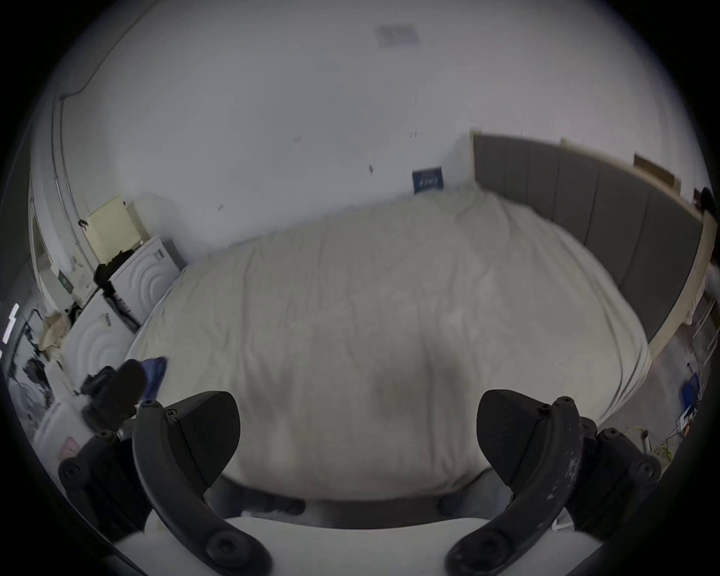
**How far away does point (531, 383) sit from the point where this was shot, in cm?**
25.4

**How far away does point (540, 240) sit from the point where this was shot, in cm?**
45.9

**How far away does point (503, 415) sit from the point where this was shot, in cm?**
6.1

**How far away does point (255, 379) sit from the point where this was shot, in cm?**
39.8

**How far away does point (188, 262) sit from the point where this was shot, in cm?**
135.7

